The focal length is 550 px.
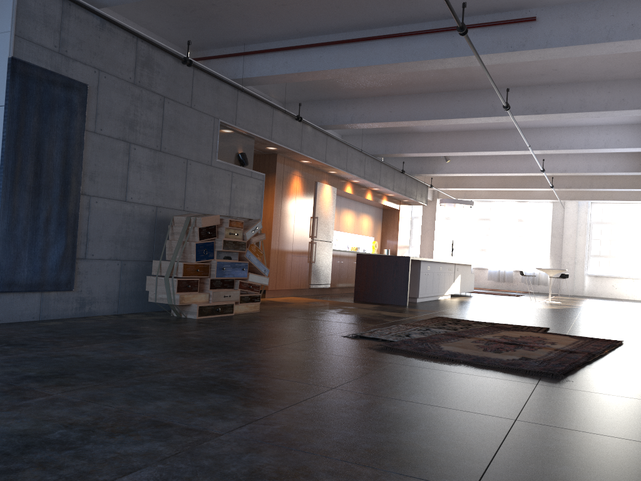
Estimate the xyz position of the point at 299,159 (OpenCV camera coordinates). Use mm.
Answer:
(-871, -1818, 10814)

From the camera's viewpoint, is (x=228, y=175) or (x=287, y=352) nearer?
(x=287, y=352)

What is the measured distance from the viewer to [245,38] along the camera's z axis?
8.16 meters

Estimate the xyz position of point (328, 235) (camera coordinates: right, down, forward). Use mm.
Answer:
(-339, -389, 12372)

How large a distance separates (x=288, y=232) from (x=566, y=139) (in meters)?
6.27

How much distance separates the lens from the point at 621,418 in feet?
10.5

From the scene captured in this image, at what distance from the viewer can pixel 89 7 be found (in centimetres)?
583

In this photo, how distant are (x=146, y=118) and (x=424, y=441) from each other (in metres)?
5.64

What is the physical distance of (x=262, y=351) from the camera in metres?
4.66

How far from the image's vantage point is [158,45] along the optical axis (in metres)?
6.74

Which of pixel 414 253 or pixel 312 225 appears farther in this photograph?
pixel 414 253

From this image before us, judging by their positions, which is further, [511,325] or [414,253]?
[414,253]

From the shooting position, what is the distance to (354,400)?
3202 millimetres

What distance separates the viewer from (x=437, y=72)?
906 centimetres

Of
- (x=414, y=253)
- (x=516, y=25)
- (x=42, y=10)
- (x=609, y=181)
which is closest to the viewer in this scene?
(x=42, y=10)

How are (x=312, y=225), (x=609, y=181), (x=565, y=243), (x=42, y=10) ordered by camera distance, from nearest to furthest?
1. (x=42, y=10)
2. (x=312, y=225)
3. (x=609, y=181)
4. (x=565, y=243)

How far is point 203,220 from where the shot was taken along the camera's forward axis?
6.73 m

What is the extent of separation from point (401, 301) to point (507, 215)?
1408cm

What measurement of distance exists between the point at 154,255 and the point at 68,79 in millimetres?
2276

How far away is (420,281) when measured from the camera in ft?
39.0

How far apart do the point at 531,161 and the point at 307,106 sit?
6.89 meters

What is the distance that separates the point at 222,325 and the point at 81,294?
1565 mm

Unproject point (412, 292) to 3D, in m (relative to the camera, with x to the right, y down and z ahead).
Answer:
(1.46, 0.85, 11.90)
